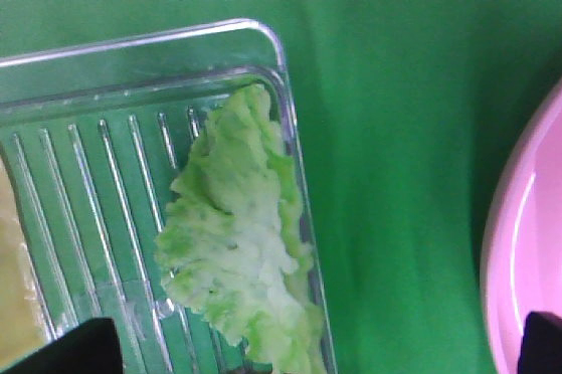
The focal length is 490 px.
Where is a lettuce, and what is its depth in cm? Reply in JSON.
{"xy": [235, 255], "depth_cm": 19.4}
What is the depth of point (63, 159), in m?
0.186
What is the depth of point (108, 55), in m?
0.176
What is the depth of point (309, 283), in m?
0.199
